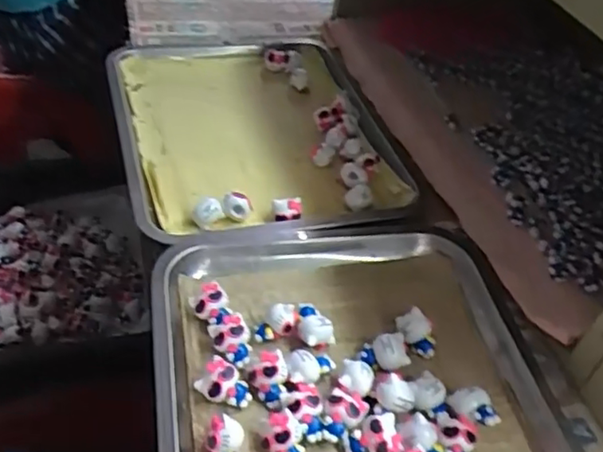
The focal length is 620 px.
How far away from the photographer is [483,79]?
2.444 ft

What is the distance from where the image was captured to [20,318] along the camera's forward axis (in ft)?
2.18

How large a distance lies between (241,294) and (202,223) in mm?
79

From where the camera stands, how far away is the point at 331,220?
0.54 m

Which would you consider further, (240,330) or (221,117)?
(221,117)

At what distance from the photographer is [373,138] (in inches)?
25.59

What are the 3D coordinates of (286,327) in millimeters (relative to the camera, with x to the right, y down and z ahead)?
(-11, 72, 442)

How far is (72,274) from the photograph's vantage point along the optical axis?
0.73 metres

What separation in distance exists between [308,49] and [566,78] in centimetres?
30.5

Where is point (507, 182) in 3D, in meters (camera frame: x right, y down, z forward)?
(0.198, -0.042, 0.606)

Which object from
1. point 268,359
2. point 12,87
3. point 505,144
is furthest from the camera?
point 12,87

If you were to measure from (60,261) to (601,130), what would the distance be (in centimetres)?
61.2

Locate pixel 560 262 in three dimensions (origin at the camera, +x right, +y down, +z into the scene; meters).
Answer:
(0.215, 0.030, 0.523)

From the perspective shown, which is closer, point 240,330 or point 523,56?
point 240,330

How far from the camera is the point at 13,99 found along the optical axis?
1120mm

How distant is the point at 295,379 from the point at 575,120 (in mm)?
463

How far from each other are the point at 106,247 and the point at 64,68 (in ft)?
1.41

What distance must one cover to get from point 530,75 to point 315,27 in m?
0.30

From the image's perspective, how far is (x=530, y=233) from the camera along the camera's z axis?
556mm

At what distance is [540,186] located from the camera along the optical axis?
58.6 cm

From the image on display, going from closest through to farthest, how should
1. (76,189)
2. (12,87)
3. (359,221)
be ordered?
(359,221) → (76,189) → (12,87)

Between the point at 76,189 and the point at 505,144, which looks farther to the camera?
the point at 76,189

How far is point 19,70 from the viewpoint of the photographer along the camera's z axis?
43.28 inches
